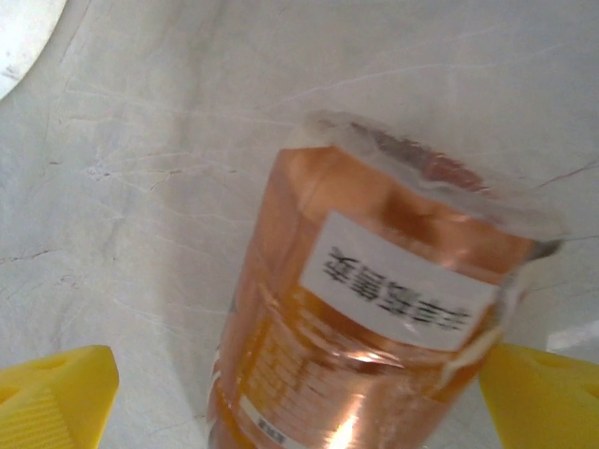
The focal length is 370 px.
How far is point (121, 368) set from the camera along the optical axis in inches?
6.37

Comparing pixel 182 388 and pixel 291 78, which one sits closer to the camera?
pixel 291 78

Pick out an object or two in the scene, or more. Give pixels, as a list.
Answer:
- amber-tinted clear plastic bottle [374, 310]

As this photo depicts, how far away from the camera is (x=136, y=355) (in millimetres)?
158

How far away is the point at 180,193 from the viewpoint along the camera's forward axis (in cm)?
13.6

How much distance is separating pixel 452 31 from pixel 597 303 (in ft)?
0.278

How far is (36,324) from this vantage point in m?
0.174

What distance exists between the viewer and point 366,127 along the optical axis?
0.110 m

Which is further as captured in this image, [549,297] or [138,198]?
[138,198]

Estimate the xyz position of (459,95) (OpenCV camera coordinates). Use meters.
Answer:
(0.046, -0.036, 0.102)

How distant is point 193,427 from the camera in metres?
0.155

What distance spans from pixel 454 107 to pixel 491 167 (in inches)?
0.79

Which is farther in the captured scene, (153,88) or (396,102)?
(153,88)

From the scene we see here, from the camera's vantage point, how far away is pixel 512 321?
0.108 metres

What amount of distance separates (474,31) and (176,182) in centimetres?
10.6

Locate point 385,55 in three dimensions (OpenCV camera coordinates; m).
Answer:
(0.026, -0.049, 0.106)

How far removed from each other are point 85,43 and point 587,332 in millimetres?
192

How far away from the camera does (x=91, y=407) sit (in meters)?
0.083
